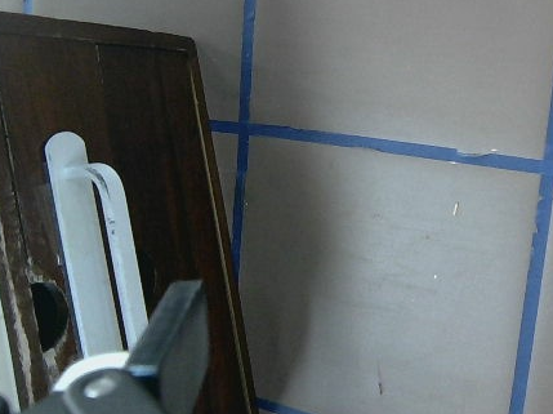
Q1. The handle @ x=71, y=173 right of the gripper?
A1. No.

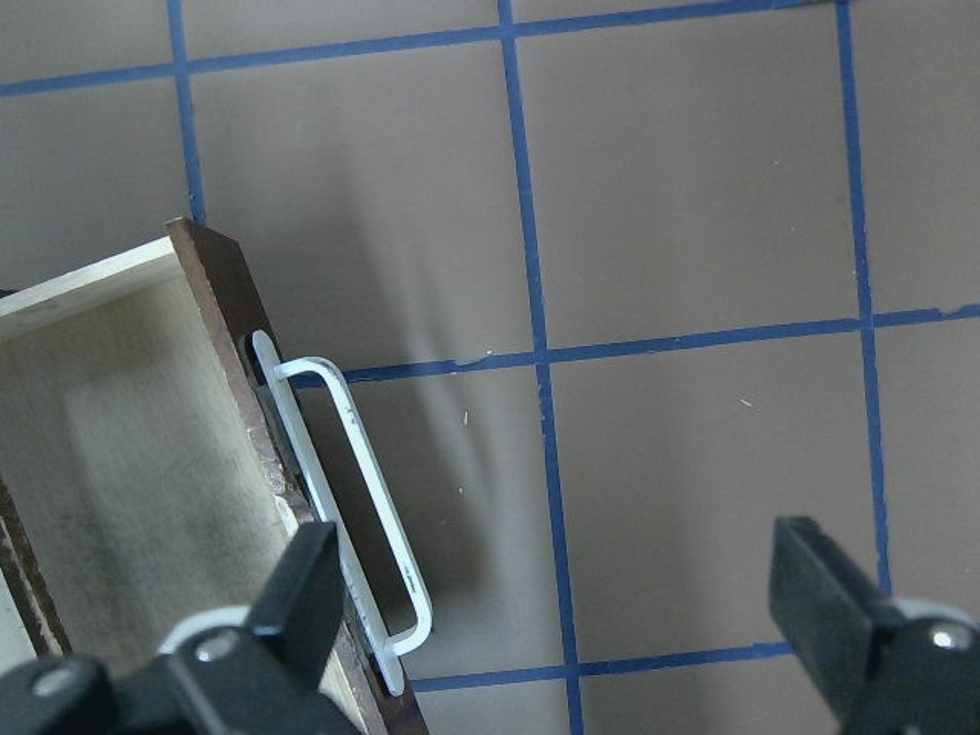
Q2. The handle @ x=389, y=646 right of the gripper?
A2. No.

